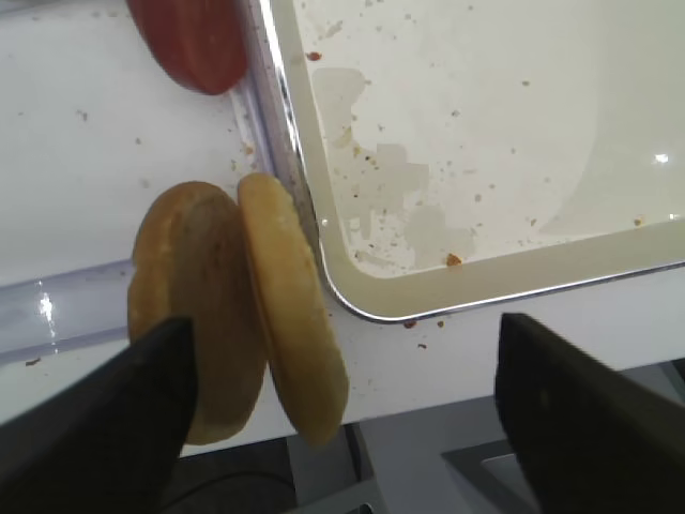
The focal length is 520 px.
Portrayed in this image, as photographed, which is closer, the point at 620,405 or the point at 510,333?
the point at 620,405

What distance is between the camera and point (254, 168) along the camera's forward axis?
0.22 m

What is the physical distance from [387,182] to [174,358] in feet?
0.45

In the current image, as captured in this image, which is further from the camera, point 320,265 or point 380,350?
point 380,350

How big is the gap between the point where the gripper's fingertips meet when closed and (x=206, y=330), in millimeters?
63

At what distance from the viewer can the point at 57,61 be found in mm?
206

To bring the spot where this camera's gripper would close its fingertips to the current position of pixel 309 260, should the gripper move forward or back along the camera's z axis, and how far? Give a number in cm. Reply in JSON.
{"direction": "forward", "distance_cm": 1.9}

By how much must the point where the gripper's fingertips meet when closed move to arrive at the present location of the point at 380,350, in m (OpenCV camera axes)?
(0.016, 0.028, 0.126)

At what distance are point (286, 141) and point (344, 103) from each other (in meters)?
0.03

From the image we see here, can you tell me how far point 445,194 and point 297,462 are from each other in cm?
55.3

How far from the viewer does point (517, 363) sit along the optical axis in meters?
0.11

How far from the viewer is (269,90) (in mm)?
207

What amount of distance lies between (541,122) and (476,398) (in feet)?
0.44

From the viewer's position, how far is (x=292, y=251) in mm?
138

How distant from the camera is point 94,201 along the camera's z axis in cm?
22.1

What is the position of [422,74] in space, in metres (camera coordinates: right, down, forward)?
(0.032, -0.064, 0.213)

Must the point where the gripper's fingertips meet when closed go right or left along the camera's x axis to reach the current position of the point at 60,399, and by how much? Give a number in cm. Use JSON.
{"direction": "left", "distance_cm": 4.5}

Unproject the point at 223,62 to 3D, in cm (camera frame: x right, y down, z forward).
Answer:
(-4.1, -5.7, 17.7)

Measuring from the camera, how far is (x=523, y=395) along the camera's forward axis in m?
0.10

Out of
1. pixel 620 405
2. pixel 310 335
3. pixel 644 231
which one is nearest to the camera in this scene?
pixel 620 405

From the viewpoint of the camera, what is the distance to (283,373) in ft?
0.45

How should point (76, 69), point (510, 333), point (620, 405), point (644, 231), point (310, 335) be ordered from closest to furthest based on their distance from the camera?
point (620, 405), point (510, 333), point (310, 335), point (76, 69), point (644, 231)

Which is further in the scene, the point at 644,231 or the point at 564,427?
the point at 644,231

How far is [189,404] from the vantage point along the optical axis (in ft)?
0.38

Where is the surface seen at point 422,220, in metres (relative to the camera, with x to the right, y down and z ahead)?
(0.034, -0.005, 0.229)

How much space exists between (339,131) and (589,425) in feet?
0.52

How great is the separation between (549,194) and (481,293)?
0.05m
